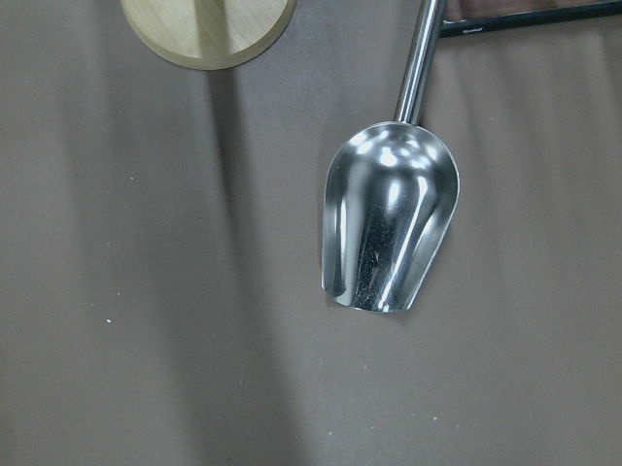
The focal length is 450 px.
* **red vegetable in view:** No
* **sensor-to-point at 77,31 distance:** 378 mm
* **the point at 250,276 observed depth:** 367 mm
